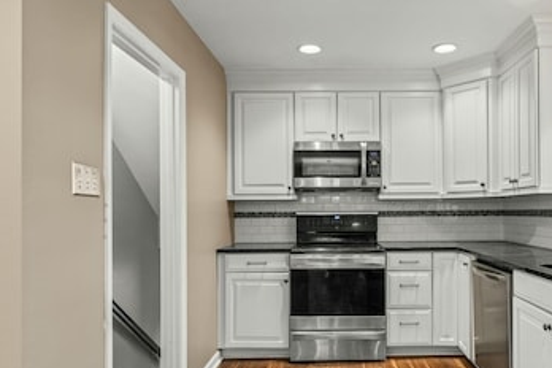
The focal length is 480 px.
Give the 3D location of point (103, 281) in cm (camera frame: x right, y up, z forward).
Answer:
(-67, -40, 203)

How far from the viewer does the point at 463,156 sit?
3920mm

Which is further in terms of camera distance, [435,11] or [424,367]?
[424,367]

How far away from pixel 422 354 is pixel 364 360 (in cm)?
51

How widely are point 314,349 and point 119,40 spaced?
2614 mm

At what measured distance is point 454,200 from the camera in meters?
4.35

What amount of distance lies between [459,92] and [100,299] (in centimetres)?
323

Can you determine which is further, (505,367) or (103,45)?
(505,367)

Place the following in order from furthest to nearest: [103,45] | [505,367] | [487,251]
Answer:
1. [487,251]
2. [505,367]
3. [103,45]

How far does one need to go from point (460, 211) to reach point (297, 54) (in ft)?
6.78

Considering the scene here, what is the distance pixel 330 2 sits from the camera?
9.34ft

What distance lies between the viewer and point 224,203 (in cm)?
423

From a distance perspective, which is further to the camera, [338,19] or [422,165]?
[422,165]

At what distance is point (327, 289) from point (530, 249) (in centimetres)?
158

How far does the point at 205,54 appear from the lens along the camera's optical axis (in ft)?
12.2

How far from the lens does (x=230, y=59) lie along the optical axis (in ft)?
13.3

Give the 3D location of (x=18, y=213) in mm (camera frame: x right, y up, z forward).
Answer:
(-734, -90, 1512)

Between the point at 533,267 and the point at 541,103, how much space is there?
1211 millimetres

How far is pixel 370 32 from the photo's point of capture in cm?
331

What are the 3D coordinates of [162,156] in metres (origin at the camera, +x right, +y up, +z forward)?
(-0.66, 0.16, 3.03)

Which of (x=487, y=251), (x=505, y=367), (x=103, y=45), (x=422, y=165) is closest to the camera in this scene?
(x=103, y=45)

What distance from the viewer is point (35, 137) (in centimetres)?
160

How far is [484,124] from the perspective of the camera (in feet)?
12.4
